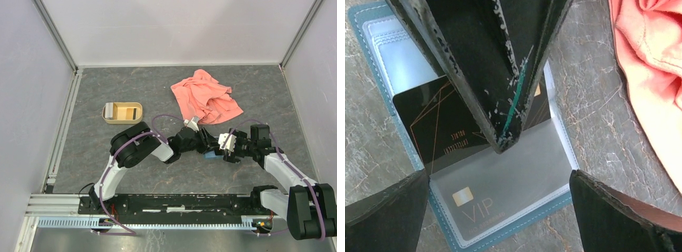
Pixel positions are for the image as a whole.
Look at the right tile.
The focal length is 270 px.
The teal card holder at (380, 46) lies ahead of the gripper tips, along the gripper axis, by 49 mm.
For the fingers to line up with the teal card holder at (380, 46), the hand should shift 63 mm to the left.
